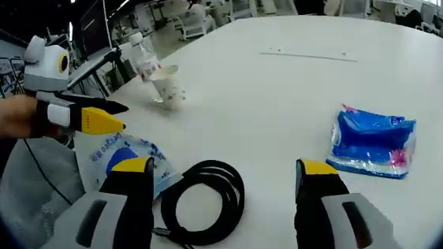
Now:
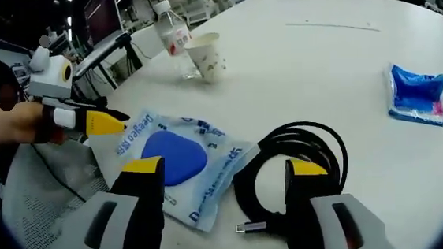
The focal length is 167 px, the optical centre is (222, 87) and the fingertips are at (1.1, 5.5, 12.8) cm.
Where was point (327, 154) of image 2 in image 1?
[239, 192]
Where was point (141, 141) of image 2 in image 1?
[110, 153]
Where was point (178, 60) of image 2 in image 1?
[148, 86]
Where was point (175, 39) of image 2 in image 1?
[144, 68]
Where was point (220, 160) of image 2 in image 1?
[156, 179]
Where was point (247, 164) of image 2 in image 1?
[170, 186]
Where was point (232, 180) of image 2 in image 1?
[158, 196]
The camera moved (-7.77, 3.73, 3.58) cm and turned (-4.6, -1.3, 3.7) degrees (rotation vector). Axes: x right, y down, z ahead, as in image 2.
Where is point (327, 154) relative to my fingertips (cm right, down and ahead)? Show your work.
In image 1: (239, 192)
Lens distortion: too large to triangulate
Depth by eye ≈ 13.4 cm
Right of the camera ≈ 10.6 cm
Down from the camera ≈ 6.8 cm
Offset = (right, down, depth) - fingertips = (10.6, 6.8, 13.4) - (1.1, 5.5, 12.8) = (9.5, 1.3, 0.6) cm
Between the fingers? no
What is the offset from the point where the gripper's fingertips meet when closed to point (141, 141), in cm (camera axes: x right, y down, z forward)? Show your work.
In image 1: (110, 153)
Lens distortion: too large to triangulate
Depth by eye ≈ 23.8 cm
Right of the camera ≈ -13.2 cm
Down from the camera ≈ 8.8 cm
Offset = (right, down, depth) - fingertips = (-13.2, 8.8, 23.8) - (1.1, 5.5, 12.8) = (-14.3, 3.3, 11.0) cm
Between the fingers? no
